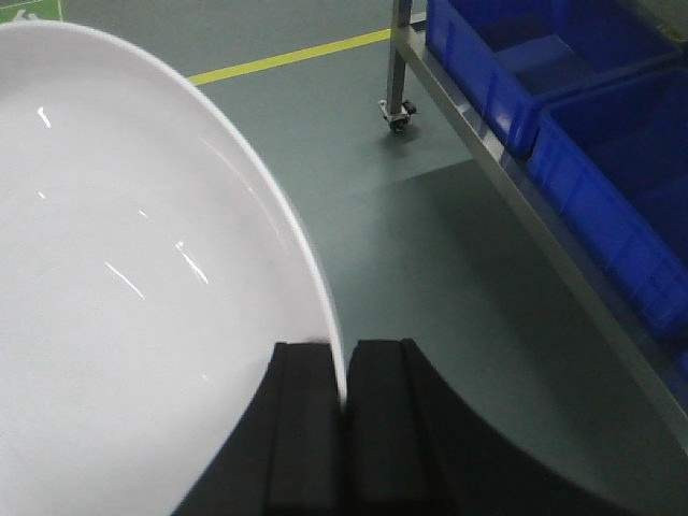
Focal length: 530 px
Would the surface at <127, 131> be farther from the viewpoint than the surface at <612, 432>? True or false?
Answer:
False.
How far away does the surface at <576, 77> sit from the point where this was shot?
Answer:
123.0 cm.
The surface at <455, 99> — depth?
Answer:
120.6 cm.
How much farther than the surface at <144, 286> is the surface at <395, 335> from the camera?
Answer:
113.7 cm.
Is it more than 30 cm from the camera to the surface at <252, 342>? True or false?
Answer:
False.
